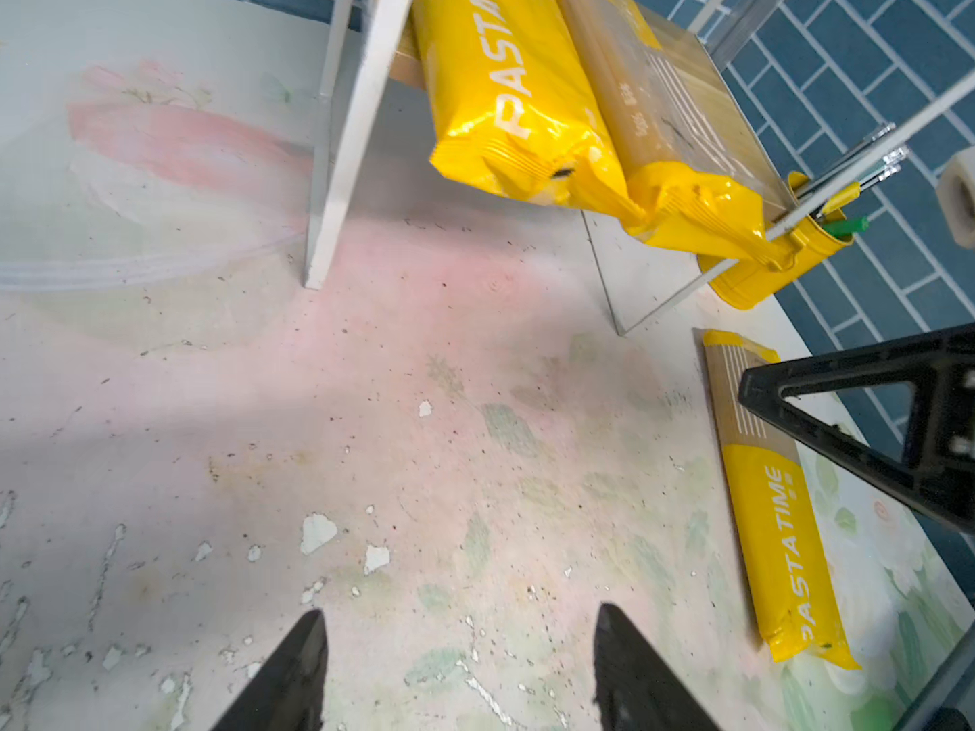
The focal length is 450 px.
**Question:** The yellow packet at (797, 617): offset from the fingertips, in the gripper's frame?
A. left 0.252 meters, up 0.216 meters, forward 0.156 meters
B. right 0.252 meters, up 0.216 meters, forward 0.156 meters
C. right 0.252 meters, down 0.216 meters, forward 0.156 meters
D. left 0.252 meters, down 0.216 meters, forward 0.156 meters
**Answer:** C.

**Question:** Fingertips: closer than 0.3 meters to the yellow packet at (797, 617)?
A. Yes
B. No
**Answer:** B.

